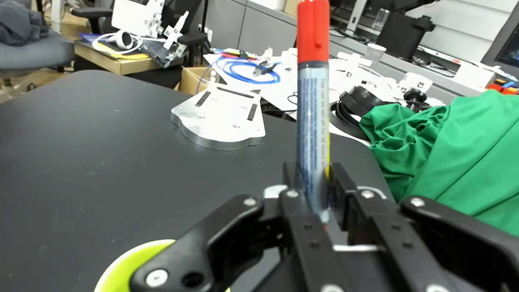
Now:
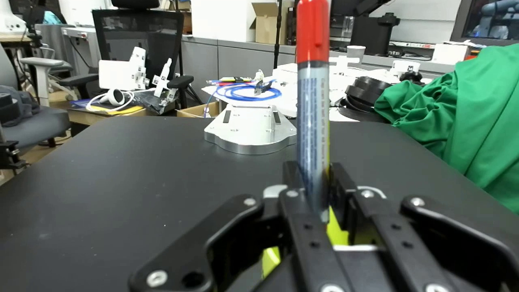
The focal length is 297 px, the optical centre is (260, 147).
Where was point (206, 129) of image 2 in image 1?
[173, 110]
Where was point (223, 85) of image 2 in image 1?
[226, 56]
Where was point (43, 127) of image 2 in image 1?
[47, 54]
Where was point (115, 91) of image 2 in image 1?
[124, 33]
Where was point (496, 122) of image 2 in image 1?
[465, 172]
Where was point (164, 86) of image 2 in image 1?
[175, 40]
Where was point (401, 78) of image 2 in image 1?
[405, 95]
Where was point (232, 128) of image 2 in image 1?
[200, 115]
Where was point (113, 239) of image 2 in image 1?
[26, 211]
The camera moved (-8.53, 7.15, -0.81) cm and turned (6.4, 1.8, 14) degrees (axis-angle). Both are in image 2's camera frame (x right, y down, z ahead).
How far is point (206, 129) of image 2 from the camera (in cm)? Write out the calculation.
Same point in image 1: (173, 110)
Lens distortion: small
Without the rotation = (173, 110) rotated by (-6.4, -1.8, -14) degrees = (161, 166)
Disparity in x = 161 − 206 = -45 px
Pixels from centre = 161 − 260 = -99 px
Depth = (focal length × move right − pixels from centre × move ahead) ÷ disparity = (297 × (-8.53) − (-99) × (-0.81)) ÷ (-45) = (-2533.41 − 80.19) ÷ (-45) = -2613.6 ÷ (-45) = 58.1 cm
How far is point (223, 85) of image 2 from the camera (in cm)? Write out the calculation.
Same point in image 1: (226, 56)
Lens distortion: small
Without the rotation = (226, 56) rotated by (-6.4, -1.8, -14) degrees = (201, 102)
Disparity in x = 201 − 223 = -22 px
Pixels from centre = 201 − 260 = -59 px
Depth = (focal length × move right − pixels from centre × move ahead) ÷ disparity = (297 × (-8.53) − (-59) × (-0.81)) ÷ (-22) = (-2533.41 − 47.79) ÷ (-22) = -2581.2 ÷ (-22) = 117.3 cm
